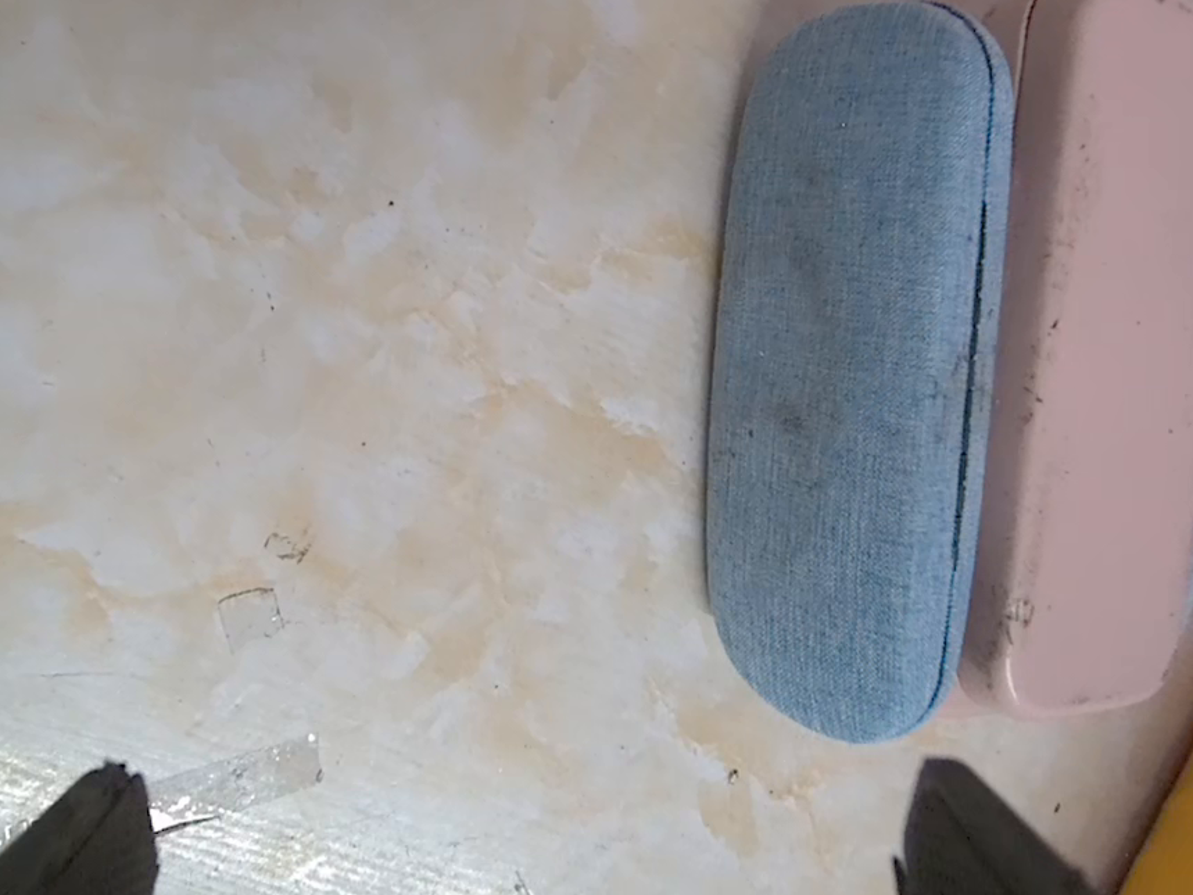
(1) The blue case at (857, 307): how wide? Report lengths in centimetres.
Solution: 6.0 cm.
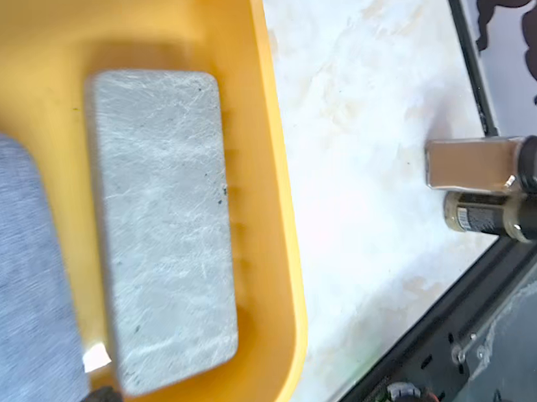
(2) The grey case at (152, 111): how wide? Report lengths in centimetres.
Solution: 7.0 cm.
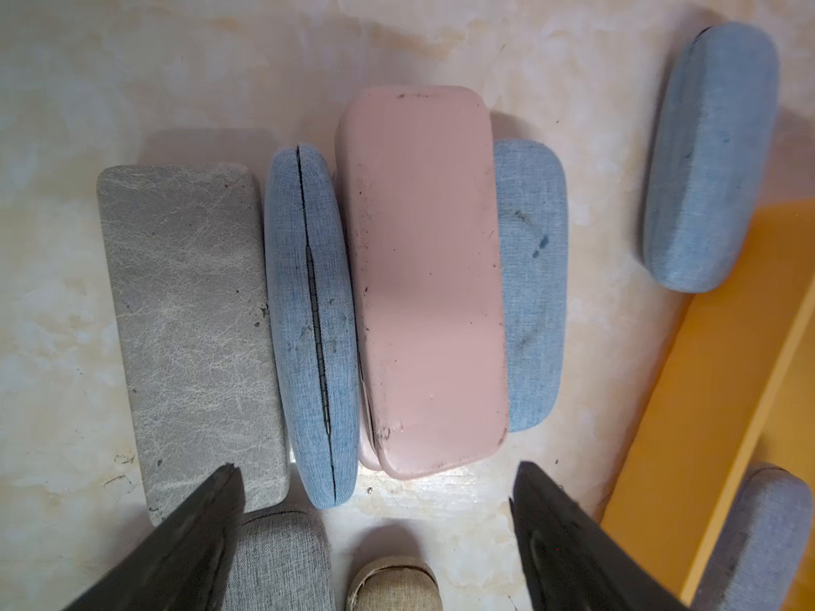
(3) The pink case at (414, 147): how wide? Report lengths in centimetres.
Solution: 6.6 cm.
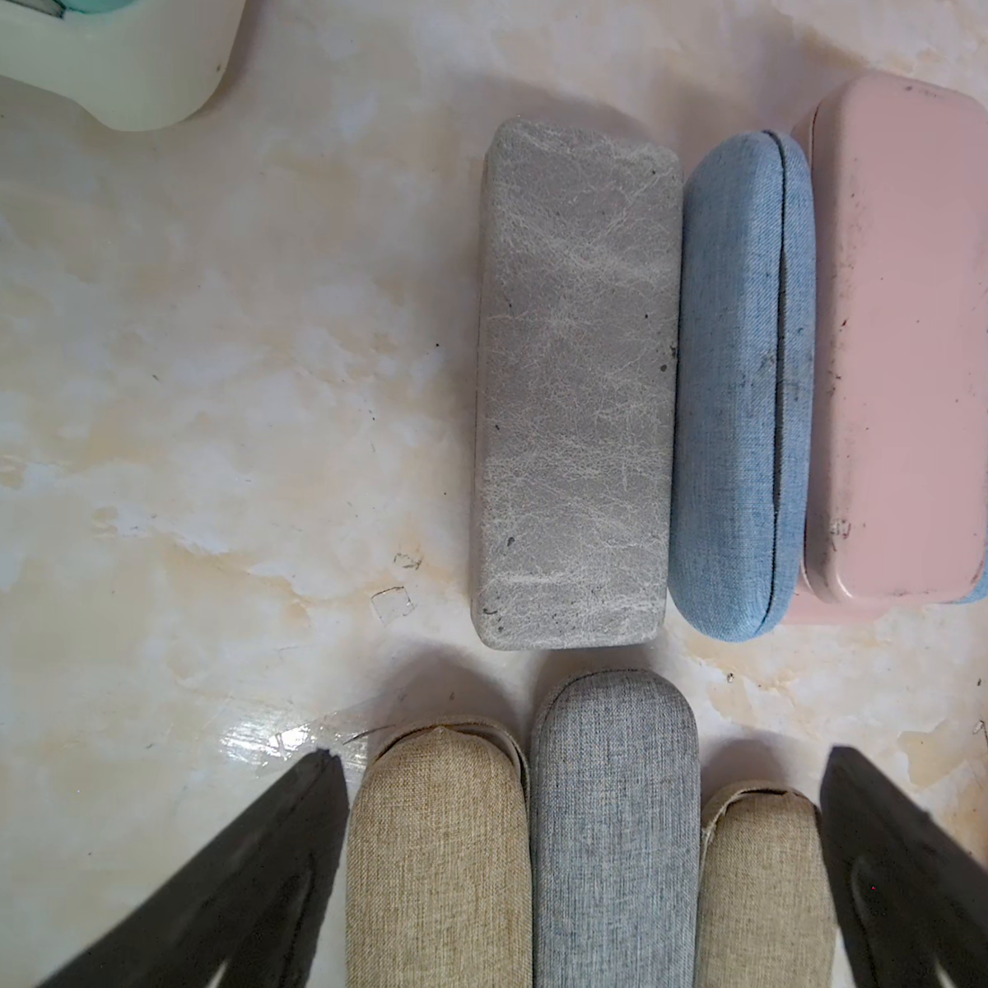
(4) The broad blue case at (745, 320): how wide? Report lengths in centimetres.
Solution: 4.1 cm.
